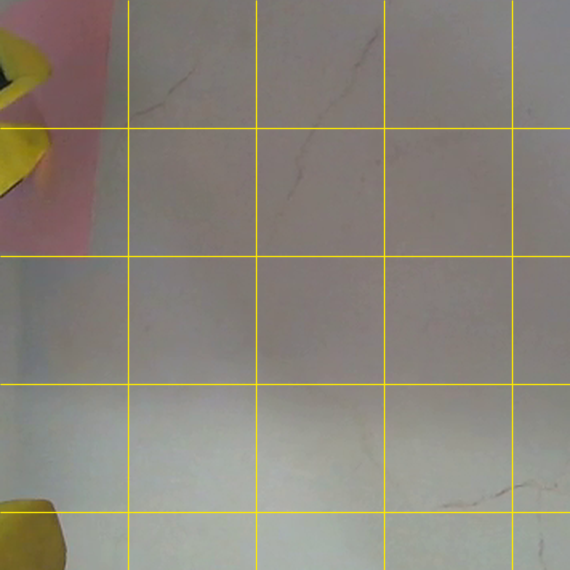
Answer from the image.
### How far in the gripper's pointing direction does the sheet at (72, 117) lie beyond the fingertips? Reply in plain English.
36 cm from the fingertips.

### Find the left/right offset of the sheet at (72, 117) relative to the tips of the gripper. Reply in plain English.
Maybe 20 cm to the left.

